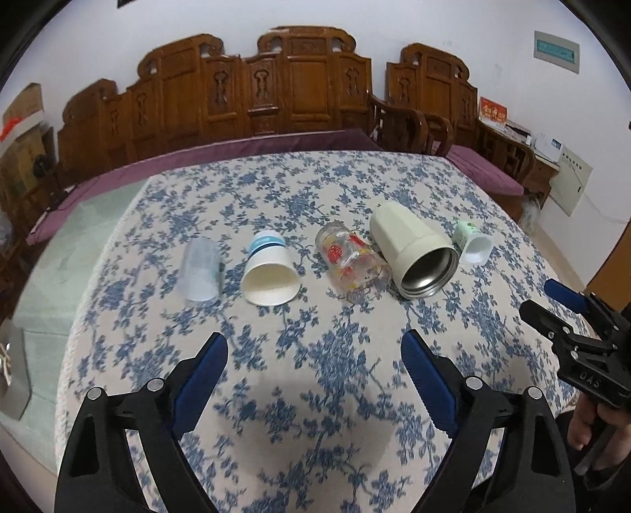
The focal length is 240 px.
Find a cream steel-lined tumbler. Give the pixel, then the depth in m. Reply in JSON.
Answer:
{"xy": [414, 250], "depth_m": 0.267}

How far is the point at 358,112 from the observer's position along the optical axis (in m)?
1.134

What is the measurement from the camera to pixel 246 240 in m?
0.387

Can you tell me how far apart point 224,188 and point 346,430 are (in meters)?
0.523

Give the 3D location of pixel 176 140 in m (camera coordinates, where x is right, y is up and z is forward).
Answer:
(-0.770, 0.710, 1.047)

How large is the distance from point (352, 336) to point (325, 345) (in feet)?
0.116

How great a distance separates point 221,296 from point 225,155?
2.812 ft

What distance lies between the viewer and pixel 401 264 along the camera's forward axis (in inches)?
11.00

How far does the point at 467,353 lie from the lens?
0.257m

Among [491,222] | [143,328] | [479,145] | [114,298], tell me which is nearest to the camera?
[143,328]

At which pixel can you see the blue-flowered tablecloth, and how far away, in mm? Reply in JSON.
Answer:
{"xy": [316, 375], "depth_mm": 246}

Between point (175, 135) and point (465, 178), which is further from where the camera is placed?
point (175, 135)

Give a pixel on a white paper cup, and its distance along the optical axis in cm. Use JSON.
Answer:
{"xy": [270, 268], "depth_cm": 27.2}

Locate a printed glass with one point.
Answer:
(351, 263)

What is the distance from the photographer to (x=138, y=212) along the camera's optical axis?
455 millimetres

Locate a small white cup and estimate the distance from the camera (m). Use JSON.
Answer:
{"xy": [473, 242], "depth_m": 0.342}

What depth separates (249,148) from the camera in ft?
3.201

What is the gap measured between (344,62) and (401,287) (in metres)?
1.317

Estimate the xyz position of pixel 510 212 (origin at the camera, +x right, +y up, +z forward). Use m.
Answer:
(1.103, 0.315, 1.012)

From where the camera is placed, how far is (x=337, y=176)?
551 mm

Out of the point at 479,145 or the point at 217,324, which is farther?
the point at 479,145

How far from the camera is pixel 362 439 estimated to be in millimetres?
196

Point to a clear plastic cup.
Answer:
(199,270)
